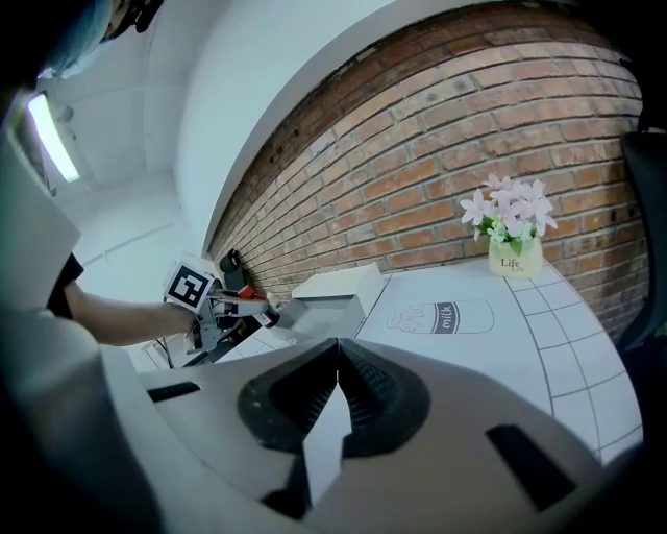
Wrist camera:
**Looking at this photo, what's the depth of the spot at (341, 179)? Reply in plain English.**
Close to 49.5 cm.

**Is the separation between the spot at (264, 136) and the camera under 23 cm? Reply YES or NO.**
NO

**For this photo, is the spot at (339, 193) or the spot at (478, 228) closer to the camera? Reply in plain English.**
I'd say the spot at (478, 228).

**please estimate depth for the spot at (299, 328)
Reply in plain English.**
About 42.6 cm from the camera.

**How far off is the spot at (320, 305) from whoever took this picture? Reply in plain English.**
Somewhere near 45.3 cm.

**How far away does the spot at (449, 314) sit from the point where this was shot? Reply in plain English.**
About 24.5 cm from the camera.

